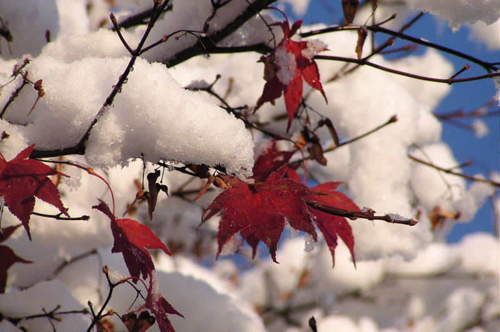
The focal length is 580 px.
Question: When you look at this photo, can you tell me which of the two, the spot at pixel x=383, y=206 or the spot at pixel x=167, y=111, is positioned farther away from the camera that took it?
Answer: spot at pixel x=383, y=206

Question: What's the camera depth reading for the thin twig at x=360, y=214, in m? Number only.
Answer: 0.354

Question: What's the 3D distance the spot at pixel x=171, y=156 to the thin twig at x=360, y=214, in m? Number only.
Answer: 0.120

Question: Assess if the spot at pixel x=380, y=251 is at a larger distance from the camera than the spot at pixel x=171, y=156. (Y/N)
Answer: Y

Question: distance from the spot at pixel x=380, y=251 to the spot at pixel x=383, y=206, in m? Number only.
Answer: 0.044

